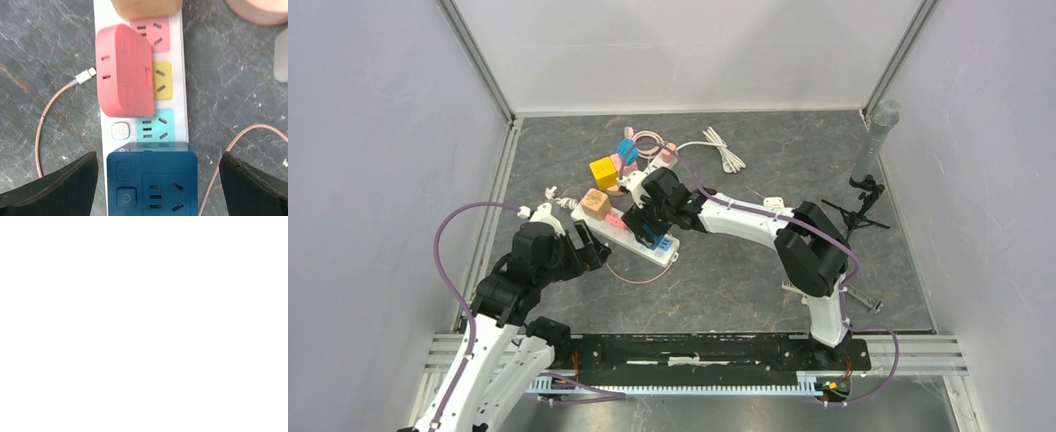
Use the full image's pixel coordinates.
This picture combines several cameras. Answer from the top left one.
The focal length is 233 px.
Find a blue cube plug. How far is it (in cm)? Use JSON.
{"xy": [152, 195], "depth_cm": 14.9}
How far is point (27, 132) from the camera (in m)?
0.243
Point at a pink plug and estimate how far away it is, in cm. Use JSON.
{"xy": [124, 71], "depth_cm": 15.8}
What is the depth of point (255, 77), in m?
0.230
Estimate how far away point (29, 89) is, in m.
0.241
